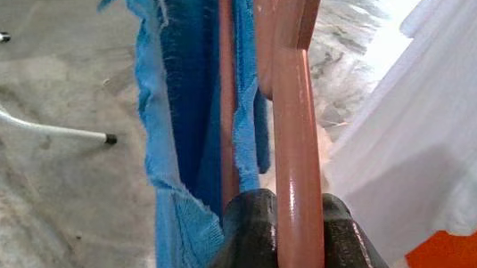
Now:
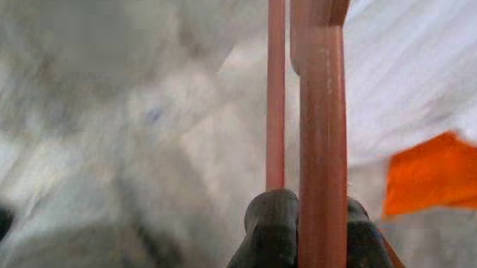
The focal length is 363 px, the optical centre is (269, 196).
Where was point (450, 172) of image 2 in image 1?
[456, 261]
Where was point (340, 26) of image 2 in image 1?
on the gripper
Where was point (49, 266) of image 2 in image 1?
out of view
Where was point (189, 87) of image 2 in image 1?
hidden
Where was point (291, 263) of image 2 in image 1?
on the gripper
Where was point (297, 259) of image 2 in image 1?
on the gripper
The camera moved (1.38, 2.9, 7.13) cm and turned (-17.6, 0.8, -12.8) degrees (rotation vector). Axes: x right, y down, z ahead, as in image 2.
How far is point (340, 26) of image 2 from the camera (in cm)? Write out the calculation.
In image 1: it moves with the camera, so can't triangulate
Depth by eye ~ 6.7 cm
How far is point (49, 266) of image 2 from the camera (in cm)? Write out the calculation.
In image 1: out of view, so can't triangulate
Depth by eye ~ 64.2 cm
